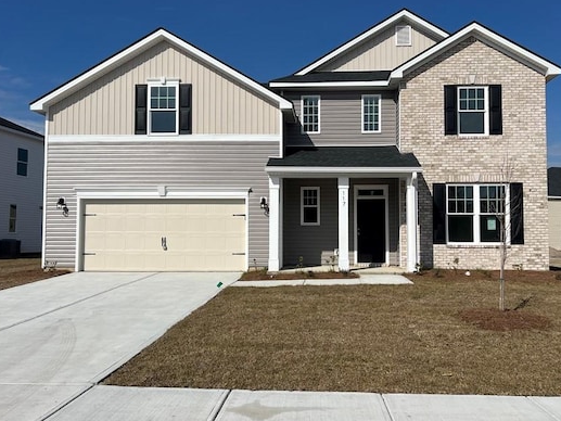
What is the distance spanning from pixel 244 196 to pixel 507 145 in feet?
27.9

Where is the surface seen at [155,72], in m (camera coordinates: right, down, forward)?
(-3.98, -4.43, 14.45)

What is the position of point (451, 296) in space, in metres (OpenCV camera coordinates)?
(3.72, 1.87, 9.43)

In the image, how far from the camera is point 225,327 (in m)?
7.09

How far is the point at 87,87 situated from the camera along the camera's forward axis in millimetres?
14571

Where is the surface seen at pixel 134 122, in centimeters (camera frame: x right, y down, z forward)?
(-467, -282, 1444)

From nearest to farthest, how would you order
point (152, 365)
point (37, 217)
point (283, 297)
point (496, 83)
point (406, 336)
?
point (152, 365), point (406, 336), point (283, 297), point (496, 83), point (37, 217)

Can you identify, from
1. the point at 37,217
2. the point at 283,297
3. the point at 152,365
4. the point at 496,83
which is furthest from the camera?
the point at 37,217

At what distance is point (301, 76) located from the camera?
16.4m

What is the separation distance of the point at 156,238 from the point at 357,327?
9002 mm

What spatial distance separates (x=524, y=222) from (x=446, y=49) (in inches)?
240

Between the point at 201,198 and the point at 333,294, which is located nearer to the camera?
the point at 333,294

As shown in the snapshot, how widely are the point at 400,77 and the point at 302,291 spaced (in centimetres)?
796

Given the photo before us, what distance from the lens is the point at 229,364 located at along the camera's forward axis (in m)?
5.36

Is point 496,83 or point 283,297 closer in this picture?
point 283,297

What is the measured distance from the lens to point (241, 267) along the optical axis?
14119mm

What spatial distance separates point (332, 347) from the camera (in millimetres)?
5939

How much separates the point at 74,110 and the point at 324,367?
12.8 m

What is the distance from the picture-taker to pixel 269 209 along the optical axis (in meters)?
13.8

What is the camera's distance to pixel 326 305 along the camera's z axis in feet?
28.3

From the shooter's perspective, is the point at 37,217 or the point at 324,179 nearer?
the point at 324,179

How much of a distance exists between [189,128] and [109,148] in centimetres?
266

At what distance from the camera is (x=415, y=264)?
1322 cm
